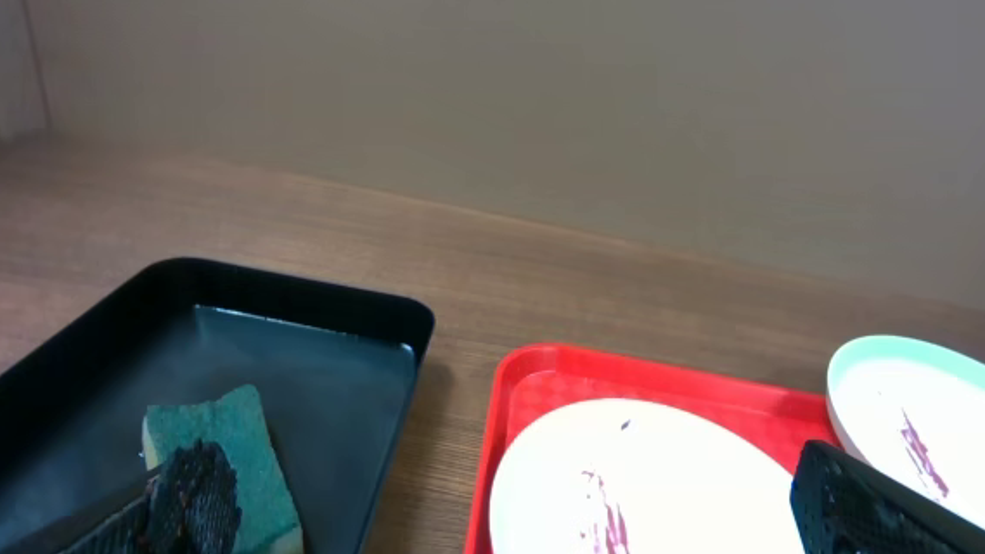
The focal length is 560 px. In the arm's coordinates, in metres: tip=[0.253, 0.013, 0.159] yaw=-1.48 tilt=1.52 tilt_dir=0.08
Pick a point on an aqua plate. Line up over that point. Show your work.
Aqua plate: pixel (963, 430)
Going straight down, the gripper lands: below the picture
Offset right in the picture ~ 0.356 m
Offset up in the picture ~ 0.229 m
Picture right, in the arm's axes = (cos(yaw), sin(yaw)) = (cos(-1.48), sin(-1.48)) = (0.091, -0.996)
Picture up, in the arm's axes = (-sin(yaw), cos(yaw)) = (0.996, 0.091)
Move = offset right * picture right + offset up * picture up = 0.356 * (0.091, -0.996) + 0.229 * (0.996, 0.091) = (0.260, -0.334) m
Goal = tip + move = (0.253, 0.013) + (0.260, -0.334) = (0.513, -0.321) m
Distance to move = sqrt(0.260**2 + (-0.334)**2) = 0.423 m
Lined up already (within 0.02 m)? 0.423 >= 0.02, so no
